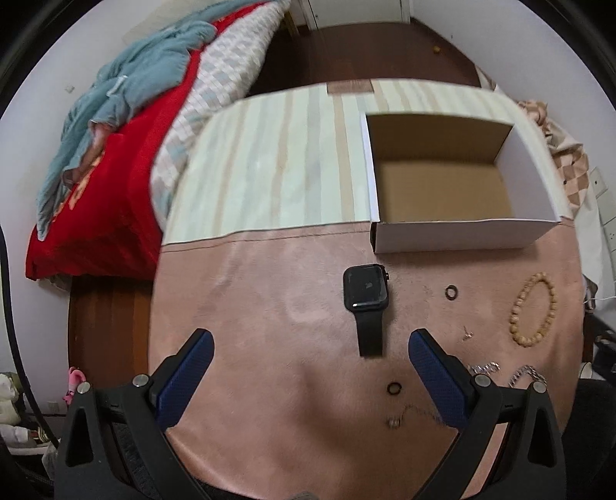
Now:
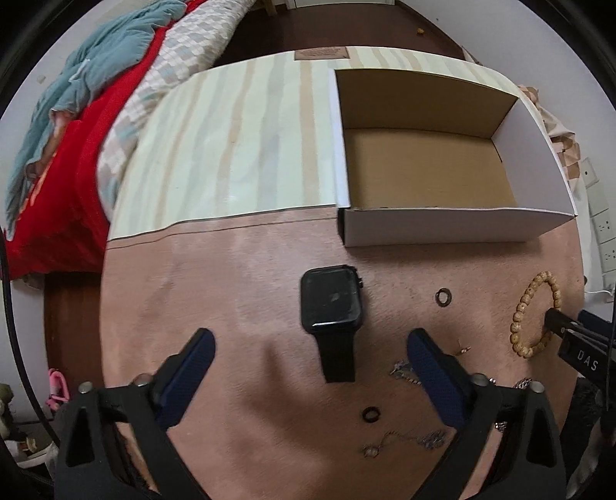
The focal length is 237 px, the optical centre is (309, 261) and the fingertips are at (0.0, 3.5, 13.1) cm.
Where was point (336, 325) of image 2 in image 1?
[370, 305]
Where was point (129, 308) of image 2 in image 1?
[184, 303]
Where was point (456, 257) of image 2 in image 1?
[461, 261]
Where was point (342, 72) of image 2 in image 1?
[372, 116]
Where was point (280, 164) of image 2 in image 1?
[322, 188]
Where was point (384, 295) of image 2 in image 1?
[404, 290]
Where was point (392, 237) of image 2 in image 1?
[410, 245]
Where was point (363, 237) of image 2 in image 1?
[389, 245]
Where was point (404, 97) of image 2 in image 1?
[422, 134]
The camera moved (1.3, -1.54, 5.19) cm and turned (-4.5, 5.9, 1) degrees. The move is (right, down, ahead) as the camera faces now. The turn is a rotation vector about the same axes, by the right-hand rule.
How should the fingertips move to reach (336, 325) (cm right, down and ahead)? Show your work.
In image 1: (370, 305)
Lens distortion: small
Without the rotation = (370, 305) rotated by (4.5, -5.9, -1) degrees = (345, 284)
Shift in y = 284 − 325 = -41 px
Pixels from centre = 284 − 261 = 23 px
Depth = (focal length × move down − pixels from centre × move ahead) ÷ shift = (237 × (-1.54) − 23 × 5.19) ÷ (-41) = (-364.98 − 119.37) ÷ (-41) = -484.35 ÷ (-41) = 11.8 cm
Right of the camera = (x − centre x) × depth ÷ focal length = (336 − 309) × 11.8 ÷ 237 = 1.3 cm
Down from the camera = (y − centre y) × depth ÷ focal length = (325 − 261) × 11.8 ÷ 237 = 3.2 cm
From the fingertips = (right, down, depth) − fingertips = (1.3, 3.2, 11.8) − (0.0, 3.5, 13.1) = (1.3, -0.3, -1.3) cm
Between the fingers? yes
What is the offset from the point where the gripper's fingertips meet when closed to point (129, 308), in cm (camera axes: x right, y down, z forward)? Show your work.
In image 1: (184, 303)
Lens distortion: too large to triangulate
Depth by eye ≈ 19.3 cm
Right of the camera ≈ -19.1 cm
Down from the camera ≈ 5.0 cm
From the fingertips = (right, down, depth) − fingertips = (-19.1, 5.0, 19.3) − (0.0, 3.5, 13.1) = (-19.1, 1.5, 6.2) cm
Between the fingers? no
